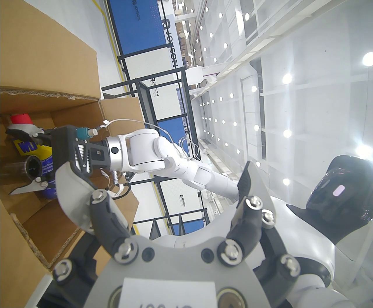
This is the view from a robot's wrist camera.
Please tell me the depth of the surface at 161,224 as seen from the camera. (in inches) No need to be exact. 130
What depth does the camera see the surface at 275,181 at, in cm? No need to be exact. 547
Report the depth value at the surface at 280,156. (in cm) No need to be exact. 508
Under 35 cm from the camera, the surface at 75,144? yes
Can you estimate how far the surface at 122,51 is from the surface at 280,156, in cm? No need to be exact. 582
